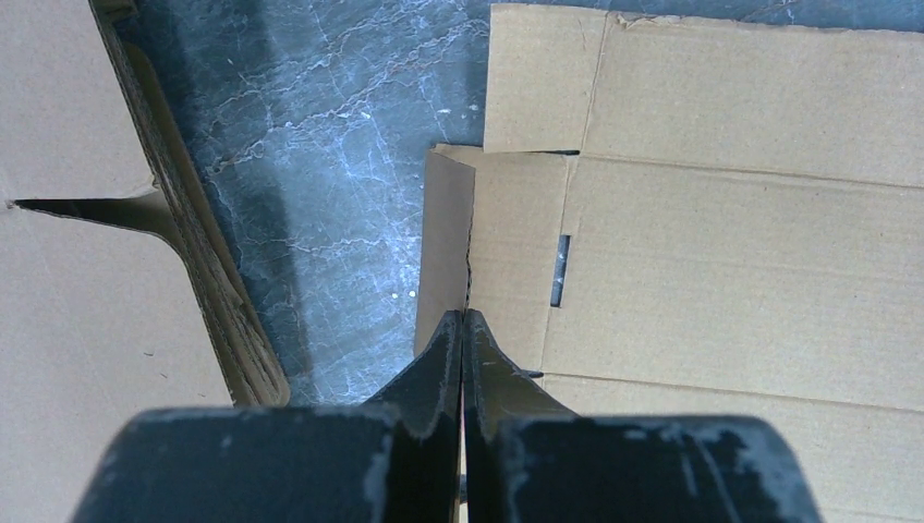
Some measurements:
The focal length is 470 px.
Left or right of the gripper: the box located at [697, 163]?

Right

What is the projected distance from the fingertips to the box located at [697, 163] along the approach direction in meters?

0.056 metres

